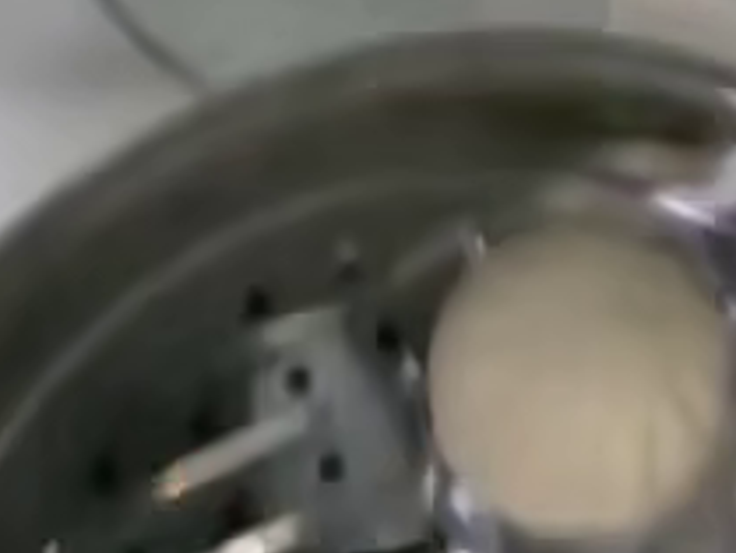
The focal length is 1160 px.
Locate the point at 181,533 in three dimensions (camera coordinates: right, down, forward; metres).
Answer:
(-0.043, 0.062, 0.295)

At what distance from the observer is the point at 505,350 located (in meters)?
0.263

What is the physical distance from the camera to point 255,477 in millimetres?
294

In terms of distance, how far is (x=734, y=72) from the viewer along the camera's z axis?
25.2cm

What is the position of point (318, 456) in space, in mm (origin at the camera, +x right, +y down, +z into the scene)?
(-11, 44, 294)

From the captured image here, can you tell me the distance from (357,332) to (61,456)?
74 mm

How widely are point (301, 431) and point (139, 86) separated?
22.1 cm

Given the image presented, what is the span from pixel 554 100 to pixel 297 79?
0.058 m

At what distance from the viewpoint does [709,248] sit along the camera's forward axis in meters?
0.298

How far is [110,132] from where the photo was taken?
1.538 ft

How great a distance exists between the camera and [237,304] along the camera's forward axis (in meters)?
0.300

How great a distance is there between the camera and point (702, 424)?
0.858 ft

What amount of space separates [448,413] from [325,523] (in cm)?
4.6

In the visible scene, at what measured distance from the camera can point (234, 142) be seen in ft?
0.830

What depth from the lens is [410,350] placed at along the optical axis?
11.80 inches

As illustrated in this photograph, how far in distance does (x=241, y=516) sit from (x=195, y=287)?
0.187 feet

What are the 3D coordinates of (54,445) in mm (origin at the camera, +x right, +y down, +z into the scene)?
(-69, 39, 283)
